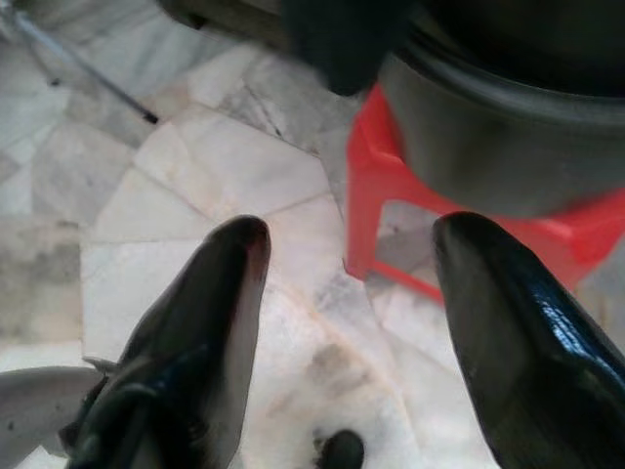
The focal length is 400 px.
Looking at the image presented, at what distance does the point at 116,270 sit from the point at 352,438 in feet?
2.072

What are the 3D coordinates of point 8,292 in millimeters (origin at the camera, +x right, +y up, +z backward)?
(-746, -154, -960)

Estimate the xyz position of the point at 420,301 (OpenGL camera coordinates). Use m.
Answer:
(0.203, -0.136, -0.747)

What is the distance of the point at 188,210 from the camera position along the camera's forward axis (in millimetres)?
922

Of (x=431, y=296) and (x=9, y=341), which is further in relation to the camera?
(x=9, y=341)

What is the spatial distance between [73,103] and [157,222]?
51.0cm

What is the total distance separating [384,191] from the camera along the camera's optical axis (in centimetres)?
44.1

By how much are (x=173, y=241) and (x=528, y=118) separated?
2.738 feet

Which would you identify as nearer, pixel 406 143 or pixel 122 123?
pixel 406 143

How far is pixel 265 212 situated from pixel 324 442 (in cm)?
47.0

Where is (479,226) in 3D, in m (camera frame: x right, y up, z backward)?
(0.036, 0.001, -0.084)

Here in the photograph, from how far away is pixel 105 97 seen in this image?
110.3cm

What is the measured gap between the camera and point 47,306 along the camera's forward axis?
92.2 centimetres

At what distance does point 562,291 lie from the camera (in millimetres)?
64

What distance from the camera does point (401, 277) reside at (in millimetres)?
663

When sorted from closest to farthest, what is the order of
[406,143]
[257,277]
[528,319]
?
1. [528,319]
2. [257,277]
3. [406,143]

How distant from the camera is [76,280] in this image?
0.927 meters

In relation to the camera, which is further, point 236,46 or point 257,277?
point 236,46

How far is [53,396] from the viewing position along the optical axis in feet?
1.120

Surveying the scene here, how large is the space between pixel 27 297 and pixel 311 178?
0.738 metres

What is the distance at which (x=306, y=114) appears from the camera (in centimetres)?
93.7

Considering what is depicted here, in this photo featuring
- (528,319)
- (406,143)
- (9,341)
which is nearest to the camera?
(528,319)

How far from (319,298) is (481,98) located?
62.9 centimetres
